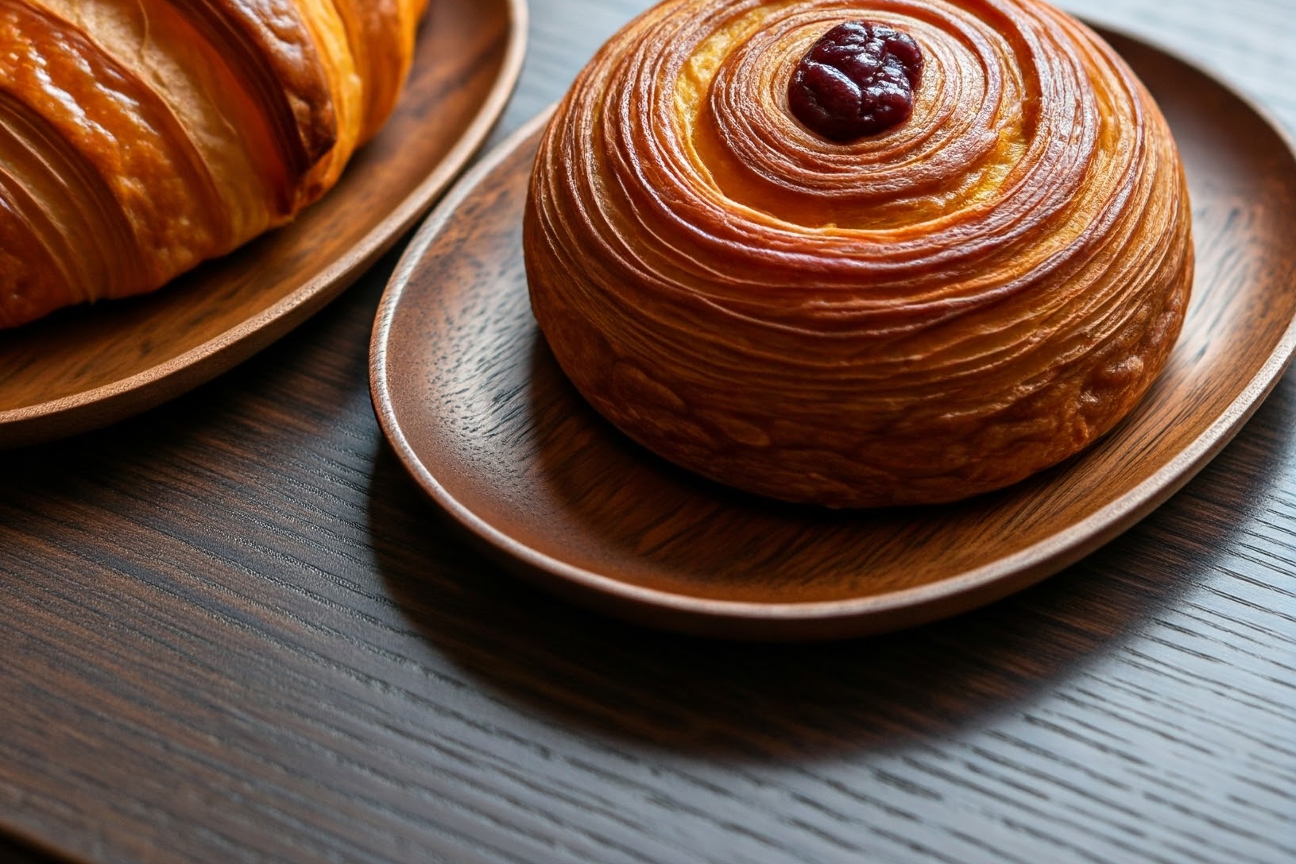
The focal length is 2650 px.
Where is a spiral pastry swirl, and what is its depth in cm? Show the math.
Location: (860, 241)
Opposite edges: (528, 226), (1192, 250)
Span in the image = sqrt((1192 - 528)^2 + (250 - 226)^2) = 664 px
Real span: about 10.8 cm
Depth = focal length * real span / span in the image = 2650 * 10.8 / 664 = 43.1 cm
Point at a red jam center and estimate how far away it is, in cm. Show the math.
Location: (857, 81)
Opposite edges: (794, 114), (920, 48)
Span in the image = sqrt((920 - 794)^2 + (114 - 48)^2) = 142 px
Real span: about 2.4 cm
Depth = focal length * real span / span in the image = 2650 * 2.4 / 142 = 44.8 cm
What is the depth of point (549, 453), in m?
0.446
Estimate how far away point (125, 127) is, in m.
0.466
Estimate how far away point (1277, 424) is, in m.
0.457
